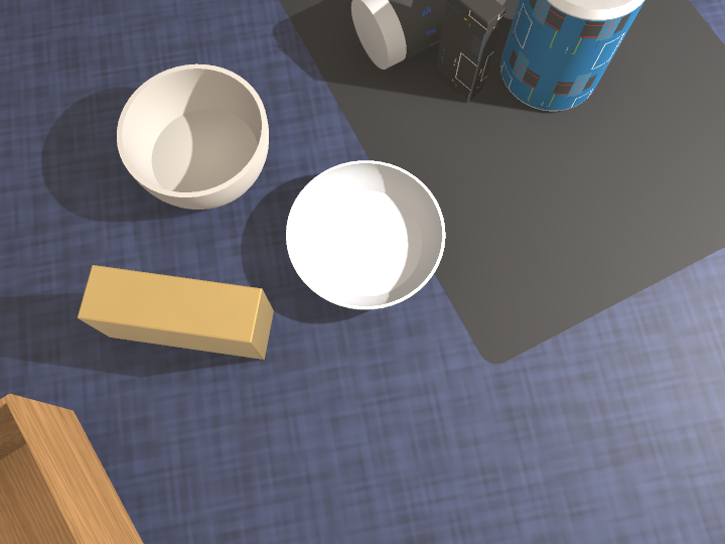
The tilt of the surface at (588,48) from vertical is 0 deg.
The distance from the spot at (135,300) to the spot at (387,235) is 6.7 inches.
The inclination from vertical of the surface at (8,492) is 90 deg.
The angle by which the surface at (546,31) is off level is 90 deg.
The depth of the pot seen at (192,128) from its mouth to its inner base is 1.5 inches.
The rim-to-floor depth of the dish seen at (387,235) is 0.7 inches.
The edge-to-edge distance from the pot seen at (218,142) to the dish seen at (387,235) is 1.3 inches.
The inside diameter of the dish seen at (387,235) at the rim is 4.0 inches.
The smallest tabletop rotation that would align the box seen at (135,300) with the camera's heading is 81 deg.
